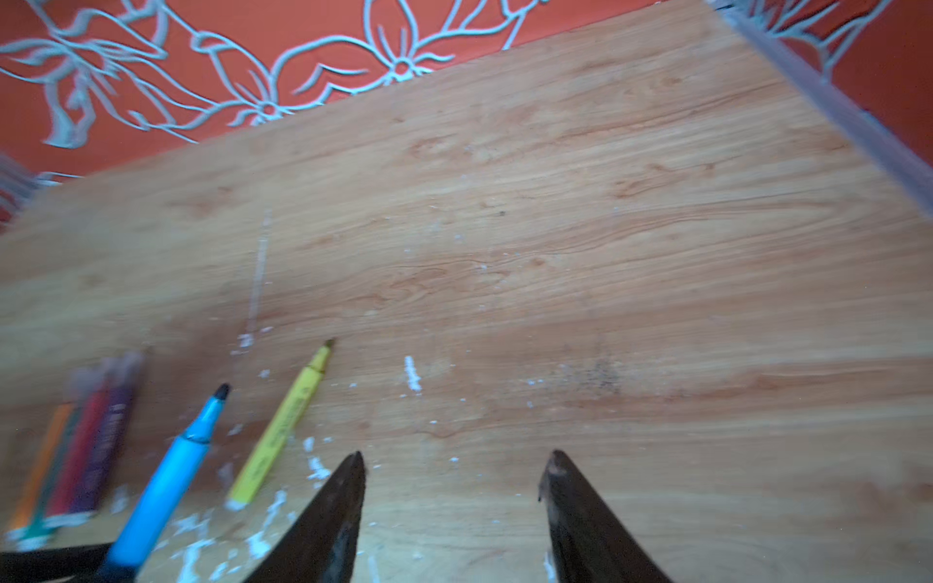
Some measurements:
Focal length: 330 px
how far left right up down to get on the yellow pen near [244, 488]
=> left 14.7 cm, down 13.9 cm
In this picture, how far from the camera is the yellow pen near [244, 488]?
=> about 23.1 cm
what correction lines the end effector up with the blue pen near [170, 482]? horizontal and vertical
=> left 13.3 cm, down 6.1 cm
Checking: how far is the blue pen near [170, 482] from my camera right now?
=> about 15.4 cm
